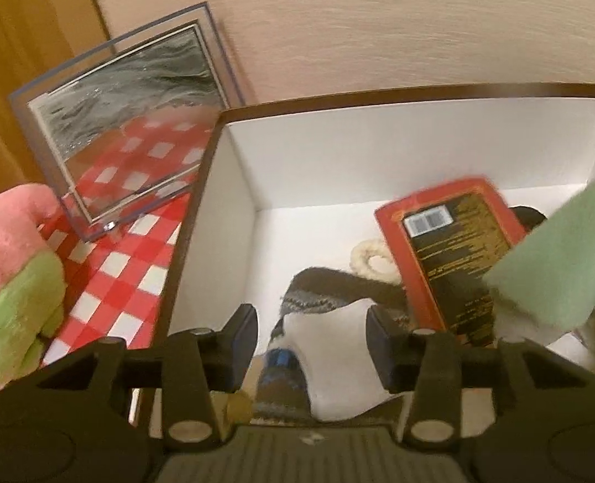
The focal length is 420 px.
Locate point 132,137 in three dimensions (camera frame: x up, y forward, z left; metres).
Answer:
(0.101, 0.380, 0.165)

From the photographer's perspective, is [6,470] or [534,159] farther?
[534,159]

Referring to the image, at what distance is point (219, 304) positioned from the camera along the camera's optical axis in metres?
0.272

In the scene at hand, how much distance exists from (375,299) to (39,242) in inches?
11.63

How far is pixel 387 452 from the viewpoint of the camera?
0.056 metres

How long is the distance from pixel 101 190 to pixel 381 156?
27.7 centimetres

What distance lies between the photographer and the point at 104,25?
45.3 centimetres

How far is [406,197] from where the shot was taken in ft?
1.108

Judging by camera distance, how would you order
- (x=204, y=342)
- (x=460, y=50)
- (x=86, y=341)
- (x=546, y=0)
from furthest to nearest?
(x=86, y=341)
(x=460, y=50)
(x=546, y=0)
(x=204, y=342)

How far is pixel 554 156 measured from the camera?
12.30 inches

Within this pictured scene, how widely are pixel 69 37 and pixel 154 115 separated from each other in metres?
0.193

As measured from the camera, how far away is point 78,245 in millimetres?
406

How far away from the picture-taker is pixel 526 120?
11.32 inches

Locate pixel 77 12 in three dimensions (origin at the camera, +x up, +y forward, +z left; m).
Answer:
(0.280, 0.404, 0.280)

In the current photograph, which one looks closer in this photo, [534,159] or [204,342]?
[204,342]

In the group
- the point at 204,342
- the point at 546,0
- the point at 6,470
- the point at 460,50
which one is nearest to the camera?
the point at 6,470

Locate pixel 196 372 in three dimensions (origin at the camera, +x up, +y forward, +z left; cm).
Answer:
(-2.6, 7.8, 2.0)

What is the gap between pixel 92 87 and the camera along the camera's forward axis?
0.338 metres

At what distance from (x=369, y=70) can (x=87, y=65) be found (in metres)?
0.271

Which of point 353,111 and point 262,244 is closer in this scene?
point 353,111

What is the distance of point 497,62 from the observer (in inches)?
11.75

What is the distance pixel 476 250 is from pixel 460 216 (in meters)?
0.034

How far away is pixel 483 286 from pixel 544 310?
0.099 m
